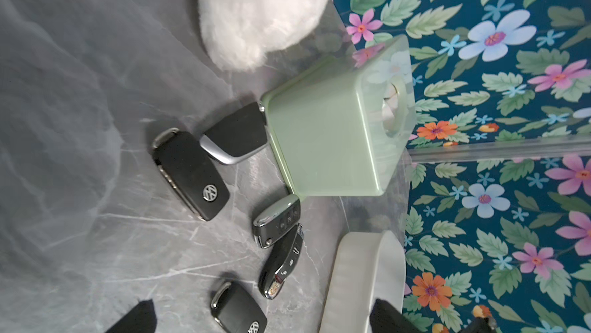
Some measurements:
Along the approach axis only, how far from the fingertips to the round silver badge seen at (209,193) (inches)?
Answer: 3.5 inches
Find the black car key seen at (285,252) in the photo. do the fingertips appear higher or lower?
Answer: lower
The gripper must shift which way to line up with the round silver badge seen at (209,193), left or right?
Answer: left
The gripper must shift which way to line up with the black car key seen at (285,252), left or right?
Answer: right
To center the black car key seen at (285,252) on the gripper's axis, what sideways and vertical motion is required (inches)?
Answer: right by 0.8 inches, down by 3.1 inches
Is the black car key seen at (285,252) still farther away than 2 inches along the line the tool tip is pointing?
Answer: yes
